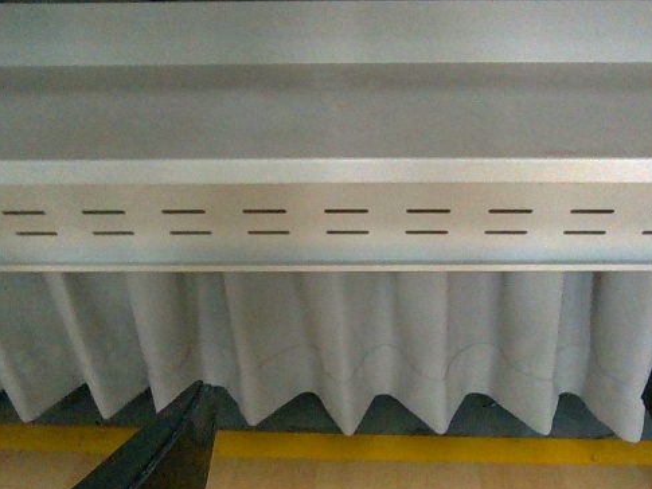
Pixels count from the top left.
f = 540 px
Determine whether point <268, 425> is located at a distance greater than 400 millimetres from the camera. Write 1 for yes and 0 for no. 1
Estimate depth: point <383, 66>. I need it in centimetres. Roughly 55.8 centimetres from the viewpoint.
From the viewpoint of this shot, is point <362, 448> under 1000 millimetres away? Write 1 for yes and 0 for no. 1
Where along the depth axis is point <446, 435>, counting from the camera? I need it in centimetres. Roughly 81.1 centimetres.
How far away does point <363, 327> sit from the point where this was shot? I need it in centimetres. Looks like 78.2 centimetres.
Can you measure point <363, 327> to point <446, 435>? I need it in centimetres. About 22.3 centimetres apart.
